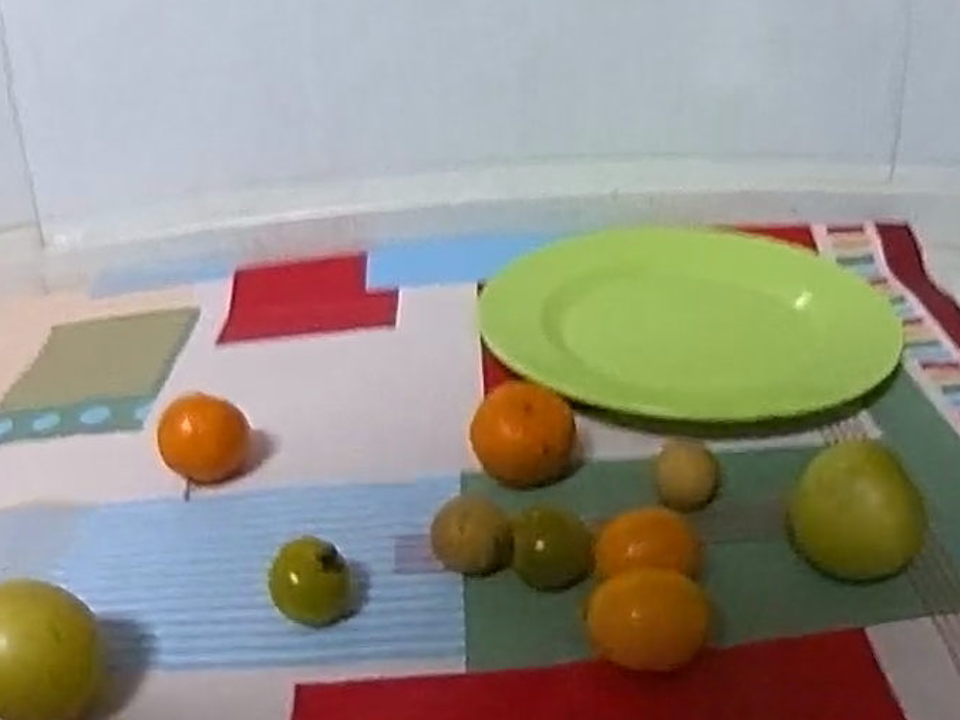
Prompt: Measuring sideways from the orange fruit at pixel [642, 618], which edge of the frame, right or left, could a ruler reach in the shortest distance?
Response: right

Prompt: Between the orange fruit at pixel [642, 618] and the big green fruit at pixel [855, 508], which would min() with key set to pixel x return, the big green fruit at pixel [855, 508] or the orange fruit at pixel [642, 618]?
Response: the orange fruit

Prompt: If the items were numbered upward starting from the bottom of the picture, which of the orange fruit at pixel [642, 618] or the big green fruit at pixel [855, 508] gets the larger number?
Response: the big green fruit

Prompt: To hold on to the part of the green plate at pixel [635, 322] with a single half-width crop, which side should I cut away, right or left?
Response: left

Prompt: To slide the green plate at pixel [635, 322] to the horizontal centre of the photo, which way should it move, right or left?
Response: left

